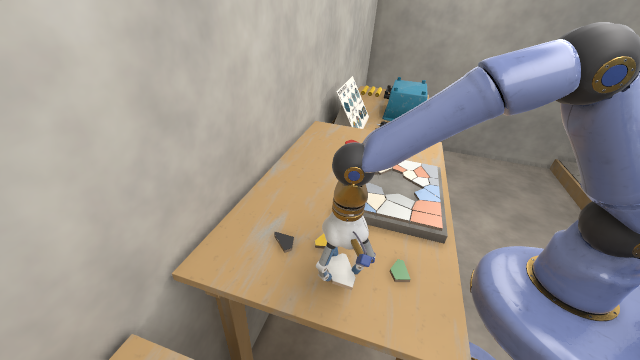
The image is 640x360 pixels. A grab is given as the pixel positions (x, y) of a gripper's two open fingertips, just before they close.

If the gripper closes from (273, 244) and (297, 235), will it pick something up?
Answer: Yes

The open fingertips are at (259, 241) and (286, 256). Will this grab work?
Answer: No

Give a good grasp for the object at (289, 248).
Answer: [[275, 245], [297, 237]]

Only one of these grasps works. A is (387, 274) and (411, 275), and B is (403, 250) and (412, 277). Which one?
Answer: A

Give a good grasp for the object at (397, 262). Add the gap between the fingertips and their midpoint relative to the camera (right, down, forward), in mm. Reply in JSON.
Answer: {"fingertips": [[386, 271], [412, 276]], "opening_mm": 60, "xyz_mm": [188, 225, 659]}

